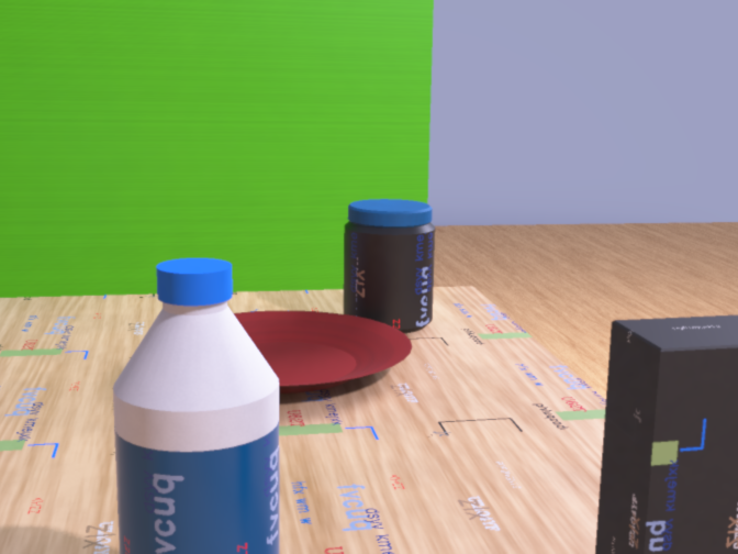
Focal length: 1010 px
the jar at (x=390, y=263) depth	0.896 metres
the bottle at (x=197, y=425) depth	0.395 metres
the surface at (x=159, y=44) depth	1.262 metres
